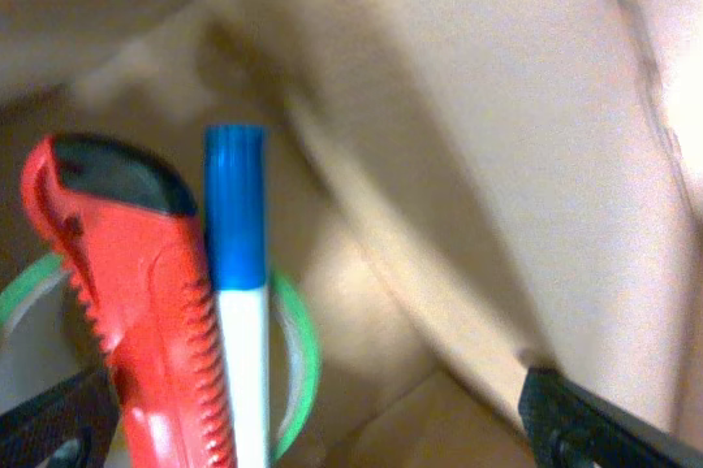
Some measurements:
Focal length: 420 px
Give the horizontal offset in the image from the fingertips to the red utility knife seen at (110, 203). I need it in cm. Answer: left: 4.3cm
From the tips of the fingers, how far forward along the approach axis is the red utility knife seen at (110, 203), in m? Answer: about 0.008m
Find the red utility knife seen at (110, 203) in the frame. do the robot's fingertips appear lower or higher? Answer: lower
